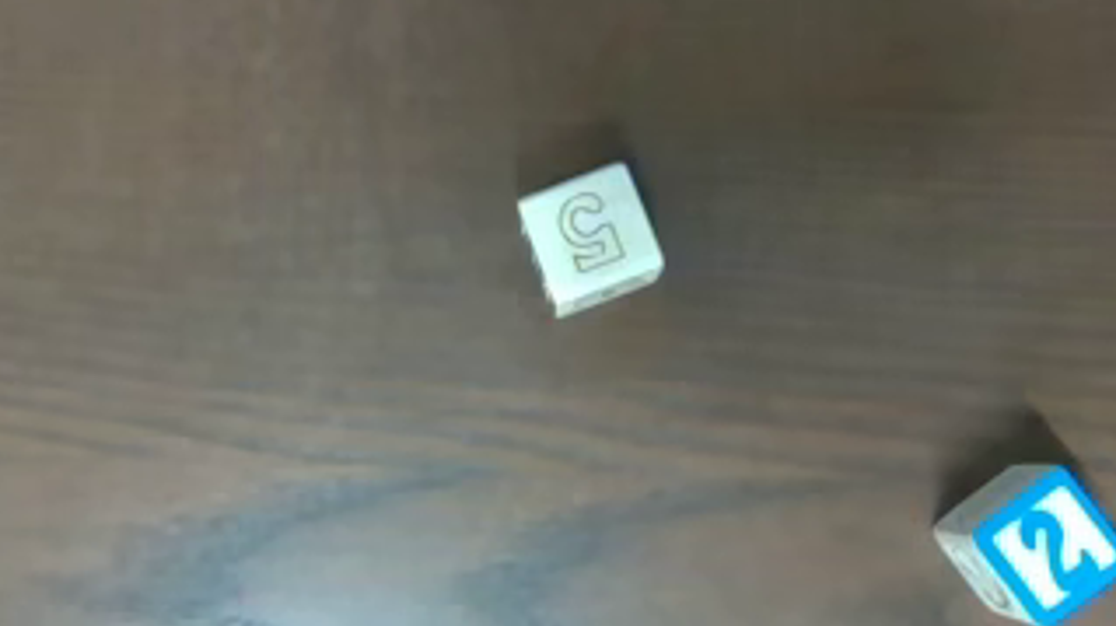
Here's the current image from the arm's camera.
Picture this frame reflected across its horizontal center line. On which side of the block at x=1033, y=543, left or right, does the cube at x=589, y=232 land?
left

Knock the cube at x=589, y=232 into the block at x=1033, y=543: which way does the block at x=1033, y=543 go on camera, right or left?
right

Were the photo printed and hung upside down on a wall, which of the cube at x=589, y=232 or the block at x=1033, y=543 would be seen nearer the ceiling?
the block

